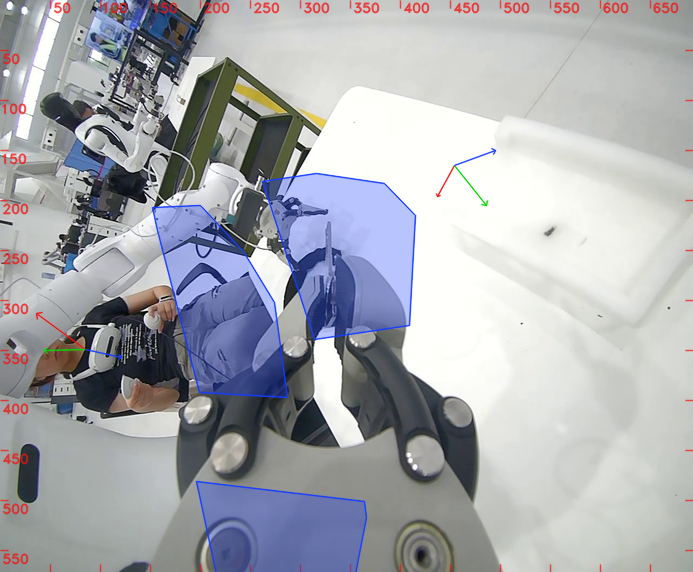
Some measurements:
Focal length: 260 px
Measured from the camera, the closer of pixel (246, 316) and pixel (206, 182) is pixel (206, 182).
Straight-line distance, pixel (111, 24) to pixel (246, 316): 5.030m.
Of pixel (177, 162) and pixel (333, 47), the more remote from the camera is pixel (333, 47).
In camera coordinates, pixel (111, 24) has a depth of 3.116m.
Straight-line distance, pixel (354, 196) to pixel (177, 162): 0.983m.
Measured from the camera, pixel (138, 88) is 3.425m away.
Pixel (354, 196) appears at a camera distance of 0.572m.
